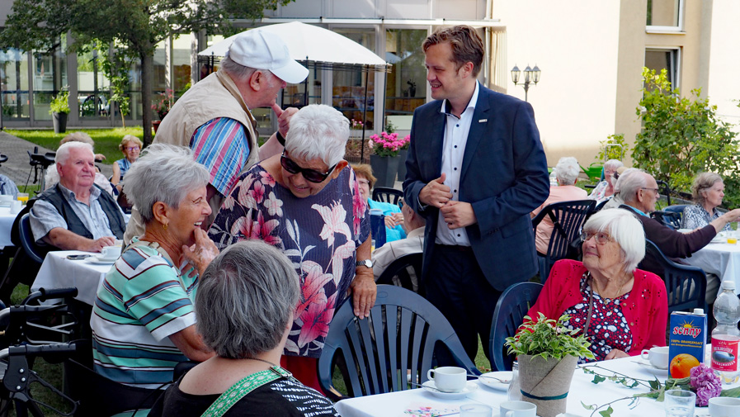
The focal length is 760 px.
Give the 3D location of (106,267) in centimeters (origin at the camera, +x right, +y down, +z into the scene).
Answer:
(-152, 34, 434)

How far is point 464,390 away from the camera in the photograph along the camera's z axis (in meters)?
2.29

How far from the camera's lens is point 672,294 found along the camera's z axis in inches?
201

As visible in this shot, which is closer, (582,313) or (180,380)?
(180,380)

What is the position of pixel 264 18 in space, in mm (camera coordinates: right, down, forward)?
(-2897, -5206, 20766)

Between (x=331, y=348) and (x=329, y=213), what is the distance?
1.62ft

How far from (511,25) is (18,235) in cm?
1744

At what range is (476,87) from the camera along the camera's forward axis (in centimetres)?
335

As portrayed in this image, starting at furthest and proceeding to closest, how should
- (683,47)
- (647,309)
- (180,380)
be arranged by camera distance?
1. (683,47)
2. (647,309)
3. (180,380)

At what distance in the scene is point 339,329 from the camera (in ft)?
9.04

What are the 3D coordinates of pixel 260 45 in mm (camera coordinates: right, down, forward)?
(-441, -656, 3039)

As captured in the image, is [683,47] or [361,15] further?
[361,15]

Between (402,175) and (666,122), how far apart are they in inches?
197

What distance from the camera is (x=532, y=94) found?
65.0 ft

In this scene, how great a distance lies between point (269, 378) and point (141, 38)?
16588mm

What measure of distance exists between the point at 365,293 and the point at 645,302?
119 cm

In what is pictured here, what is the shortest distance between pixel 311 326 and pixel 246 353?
1.11 m

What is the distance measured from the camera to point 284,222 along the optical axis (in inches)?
107

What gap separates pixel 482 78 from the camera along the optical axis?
2238 cm

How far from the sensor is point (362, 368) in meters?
2.72

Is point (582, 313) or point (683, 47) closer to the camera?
point (582, 313)

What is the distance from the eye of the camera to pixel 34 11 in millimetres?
17391

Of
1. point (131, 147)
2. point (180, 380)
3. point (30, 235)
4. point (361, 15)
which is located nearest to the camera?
point (180, 380)
